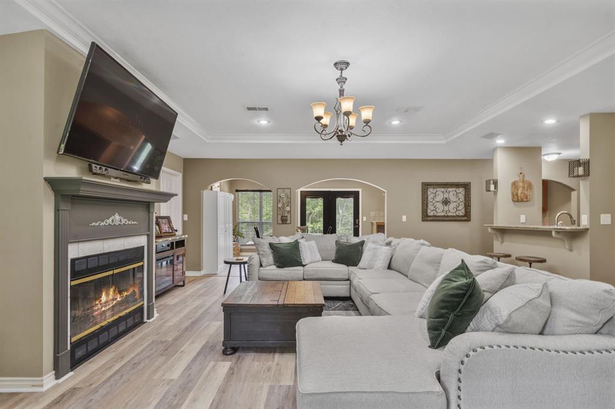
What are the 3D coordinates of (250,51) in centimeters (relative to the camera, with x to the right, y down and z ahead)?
(-49, -133, 284)

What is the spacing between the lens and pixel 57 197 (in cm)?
236

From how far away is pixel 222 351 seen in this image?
2.84 meters

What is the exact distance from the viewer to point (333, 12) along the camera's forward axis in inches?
89.4

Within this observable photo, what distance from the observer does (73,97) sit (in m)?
2.50

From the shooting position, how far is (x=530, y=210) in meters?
5.83

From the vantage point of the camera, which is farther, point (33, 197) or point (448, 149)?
point (448, 149)

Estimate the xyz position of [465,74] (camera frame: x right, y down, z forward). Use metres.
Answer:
(1.59, -1.31, 3.29)

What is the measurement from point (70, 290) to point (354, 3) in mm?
2914

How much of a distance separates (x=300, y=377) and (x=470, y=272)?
1.11 meters

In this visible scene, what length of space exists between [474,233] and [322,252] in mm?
3515

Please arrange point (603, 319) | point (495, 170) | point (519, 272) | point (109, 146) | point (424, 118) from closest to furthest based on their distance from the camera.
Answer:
point (603, 319) < point (519, 272) < point (109, 146) < point (424, 118) < point (495, 170)

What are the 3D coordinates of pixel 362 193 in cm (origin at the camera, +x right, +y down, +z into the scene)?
(166, -33, 985)

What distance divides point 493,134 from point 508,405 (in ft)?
15.1

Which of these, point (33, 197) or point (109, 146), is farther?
point (109, 146)

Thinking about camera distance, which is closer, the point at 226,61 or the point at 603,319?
the point at 603,319

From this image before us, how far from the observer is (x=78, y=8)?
7.40ft

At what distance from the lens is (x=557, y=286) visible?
5.38ft

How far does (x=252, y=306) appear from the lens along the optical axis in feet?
9.20

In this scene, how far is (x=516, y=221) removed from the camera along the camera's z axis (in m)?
5.84

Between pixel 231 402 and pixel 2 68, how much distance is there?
9.07 feet

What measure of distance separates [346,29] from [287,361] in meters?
2.66

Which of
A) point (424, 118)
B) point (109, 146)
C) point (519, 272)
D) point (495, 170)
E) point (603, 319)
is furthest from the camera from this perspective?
point (495, 170)
